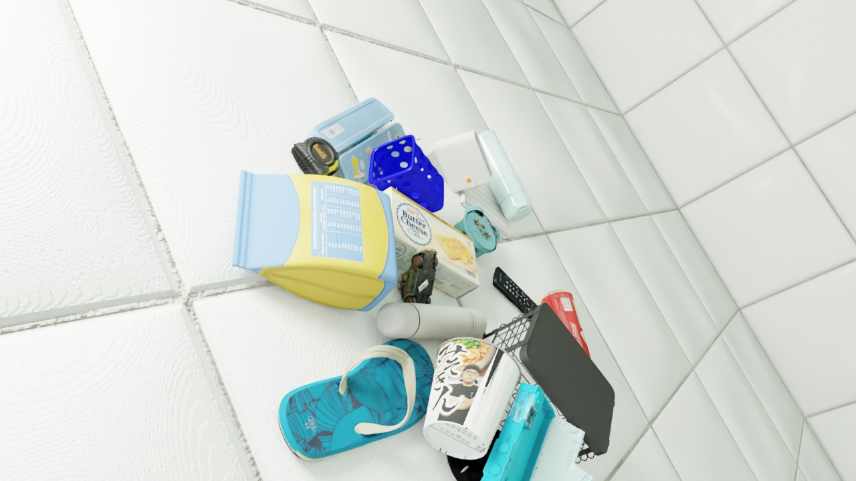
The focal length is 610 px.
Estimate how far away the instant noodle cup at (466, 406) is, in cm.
82.7
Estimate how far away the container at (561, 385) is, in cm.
99.3
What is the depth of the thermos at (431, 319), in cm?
92.9
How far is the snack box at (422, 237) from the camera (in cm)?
102.2
